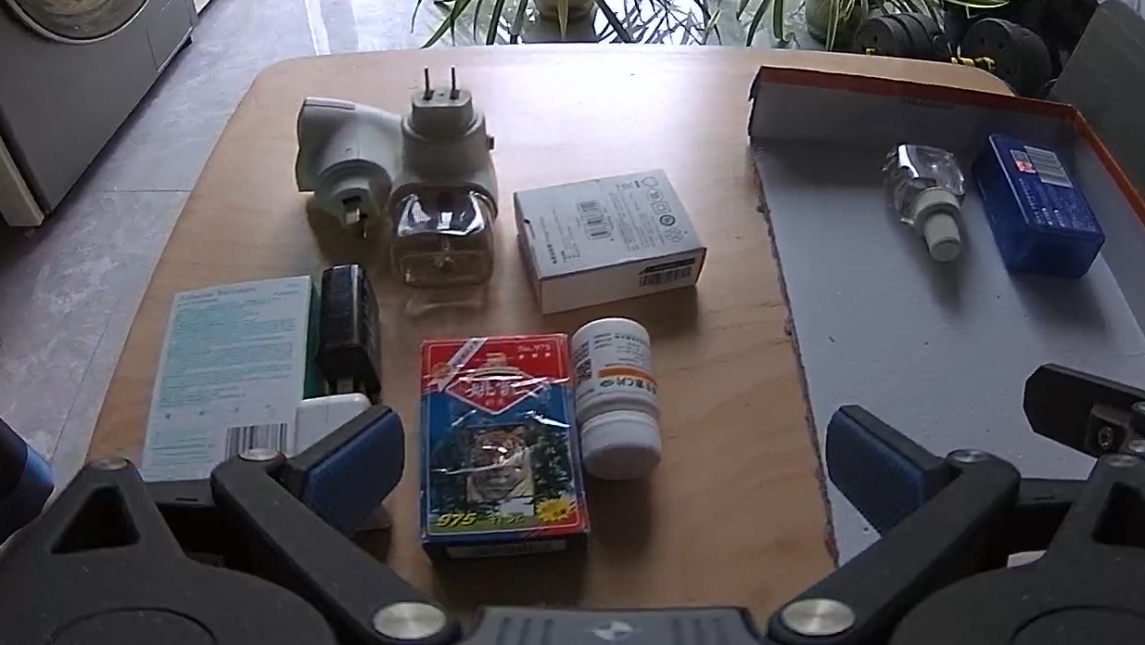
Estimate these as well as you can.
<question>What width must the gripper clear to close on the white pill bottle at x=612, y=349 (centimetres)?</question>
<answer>3 cm</answer>
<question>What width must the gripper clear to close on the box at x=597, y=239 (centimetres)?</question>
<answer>8 cm</answer>
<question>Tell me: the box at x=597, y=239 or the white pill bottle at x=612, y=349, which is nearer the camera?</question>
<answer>the white pill bottle</answer>
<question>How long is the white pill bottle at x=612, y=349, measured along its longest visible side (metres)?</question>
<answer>0.06 m</answer>
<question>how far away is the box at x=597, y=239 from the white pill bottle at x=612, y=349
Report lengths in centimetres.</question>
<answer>6 cm</answer>
